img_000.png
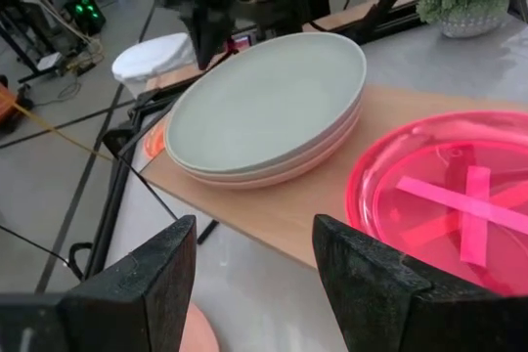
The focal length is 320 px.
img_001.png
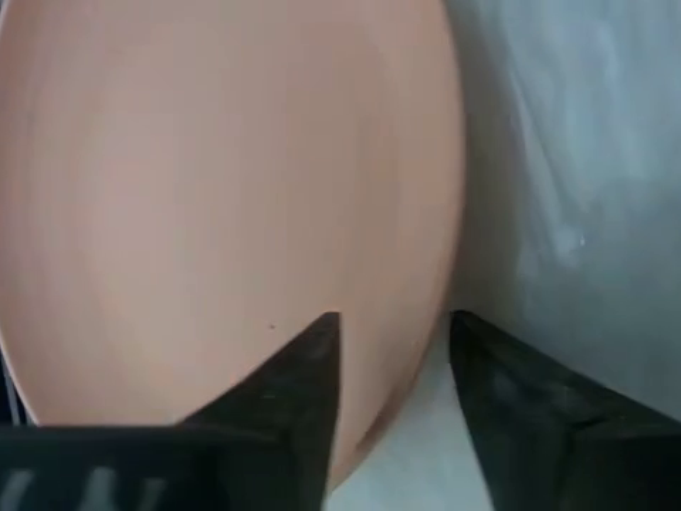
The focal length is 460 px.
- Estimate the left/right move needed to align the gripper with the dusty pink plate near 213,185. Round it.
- Measured left/right from the fingertips, the dusty pink plate near 213,185 sits 6cm to the left.
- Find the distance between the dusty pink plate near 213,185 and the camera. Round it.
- The camera sees the dusty pink plate near 213,185 at a depth of 15cm.
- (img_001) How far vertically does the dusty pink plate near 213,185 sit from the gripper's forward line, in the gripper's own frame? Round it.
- In the wrist camera image, the vertical offset of the dusty pink plate near 213,185 from the gripper's pointing line is 3cm up.
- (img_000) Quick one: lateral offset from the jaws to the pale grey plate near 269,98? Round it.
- Relative to the jaws, the side-to-side position of the pale grey plate near 269,98 is 3cm to the right.
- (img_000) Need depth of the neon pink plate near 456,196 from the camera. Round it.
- The camera sees the neon pink plate near 456,196 at a depth of 21cm.
